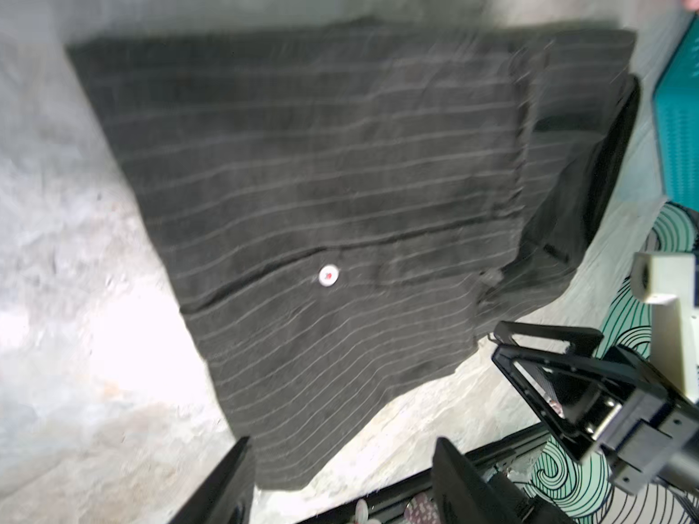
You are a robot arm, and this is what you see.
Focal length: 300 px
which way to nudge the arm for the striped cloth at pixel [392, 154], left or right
right
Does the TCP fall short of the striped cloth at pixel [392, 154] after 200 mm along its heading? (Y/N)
N
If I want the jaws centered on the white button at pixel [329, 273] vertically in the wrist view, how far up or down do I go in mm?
up: 8 mm
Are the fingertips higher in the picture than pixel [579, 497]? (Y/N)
Y
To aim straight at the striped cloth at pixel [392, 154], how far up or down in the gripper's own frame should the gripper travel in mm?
up: 70 mm
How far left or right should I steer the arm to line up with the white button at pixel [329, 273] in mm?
left: 6 mm
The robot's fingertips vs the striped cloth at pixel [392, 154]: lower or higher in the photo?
lower
